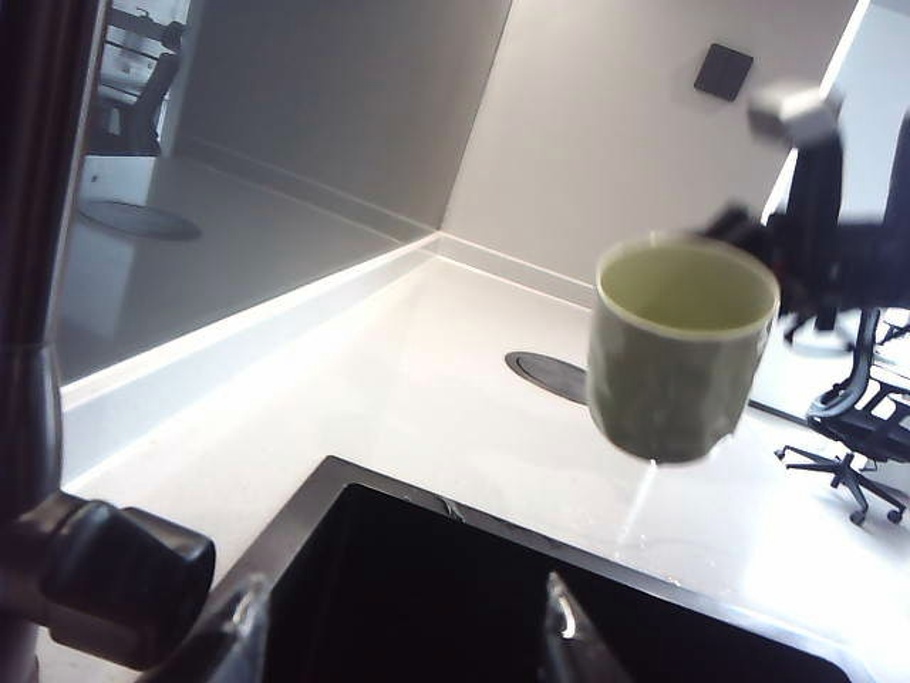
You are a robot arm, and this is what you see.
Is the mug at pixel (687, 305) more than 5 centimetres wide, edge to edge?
yes

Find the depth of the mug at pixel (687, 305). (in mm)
371 millimetres

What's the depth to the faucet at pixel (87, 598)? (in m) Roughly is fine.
0.19 metres

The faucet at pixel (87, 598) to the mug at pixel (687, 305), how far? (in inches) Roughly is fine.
12 inches

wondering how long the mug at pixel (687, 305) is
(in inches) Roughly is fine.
5 inches

